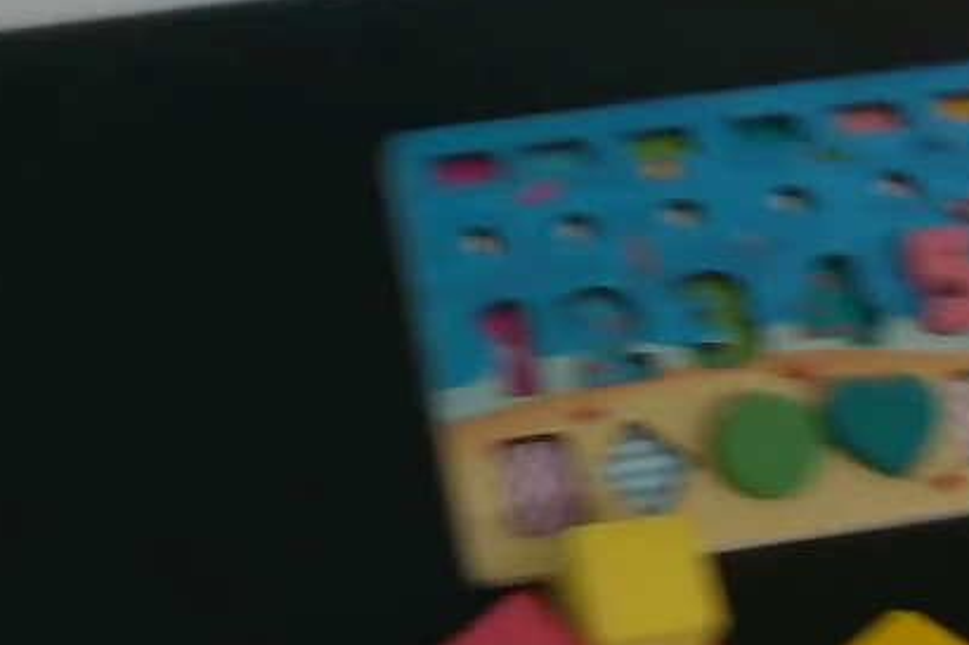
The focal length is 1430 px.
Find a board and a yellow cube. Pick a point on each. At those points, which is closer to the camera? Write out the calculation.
Board: pixel (878, 249), depth ≈ 51.9 cm
Yellow cube: pixel (641, 596), depth ≈ 41.1 cm
Compare the depths: 41.1 < 51.9
Answer: yellow cube
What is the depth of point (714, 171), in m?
0.541
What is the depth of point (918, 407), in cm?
47.7
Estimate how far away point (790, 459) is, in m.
0.467
